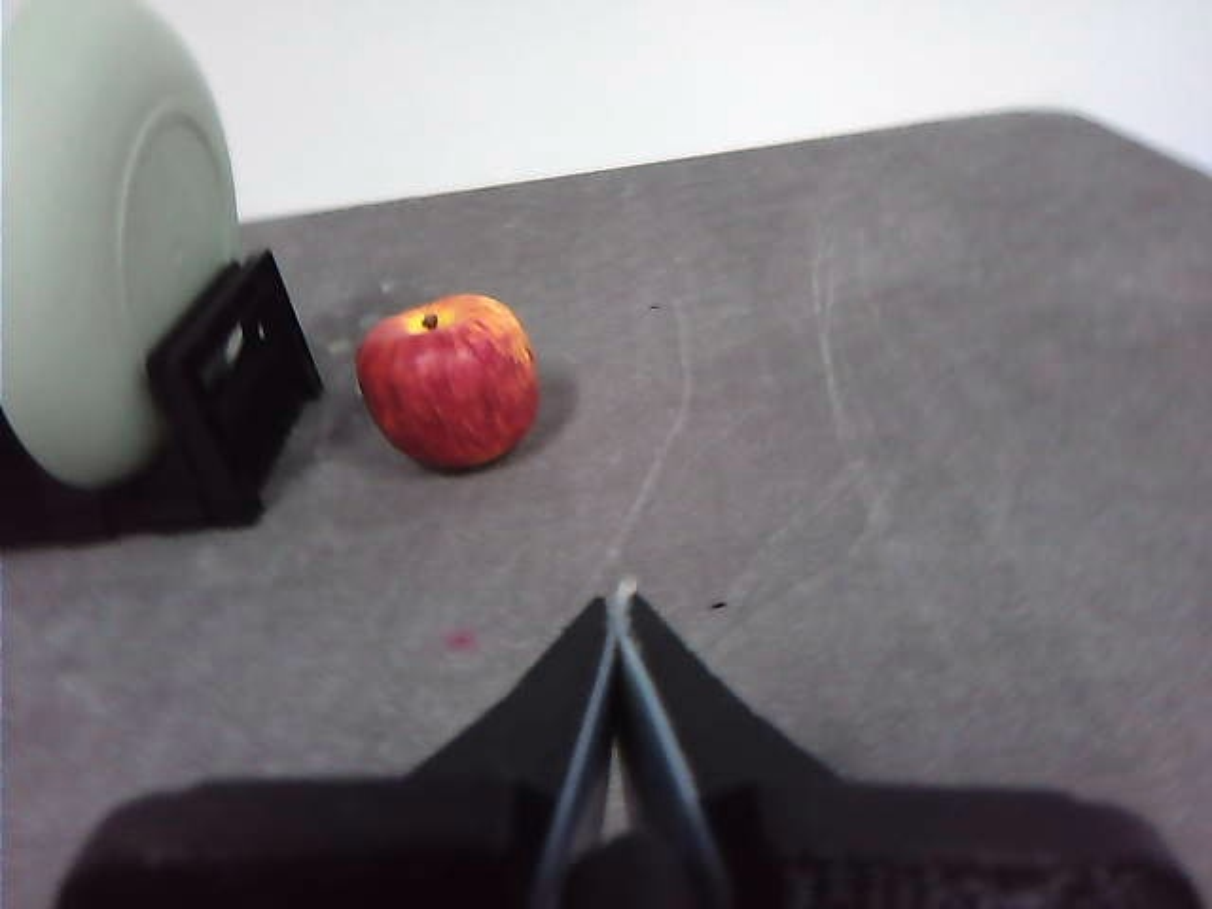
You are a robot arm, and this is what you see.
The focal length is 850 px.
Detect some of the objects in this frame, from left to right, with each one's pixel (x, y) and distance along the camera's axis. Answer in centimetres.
pale green plate: [120, 192]; 30.1 cm
red apple: [451, 381]; 34.1 cm

